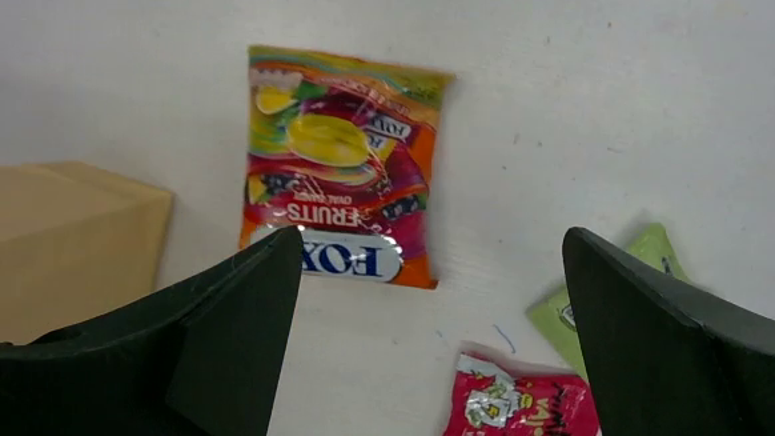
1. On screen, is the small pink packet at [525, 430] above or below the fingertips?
below
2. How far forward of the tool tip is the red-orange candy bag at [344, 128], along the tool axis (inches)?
~5.7 in
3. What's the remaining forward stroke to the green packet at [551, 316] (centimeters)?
~6.6 cm
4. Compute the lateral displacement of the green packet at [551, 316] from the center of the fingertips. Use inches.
right: 3.0 in
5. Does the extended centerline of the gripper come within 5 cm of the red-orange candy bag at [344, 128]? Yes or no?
no
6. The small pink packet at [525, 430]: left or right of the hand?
right
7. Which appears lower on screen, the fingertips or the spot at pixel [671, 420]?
the spot at pixel [671, 420]
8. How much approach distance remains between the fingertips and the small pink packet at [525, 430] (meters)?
~0.010 m
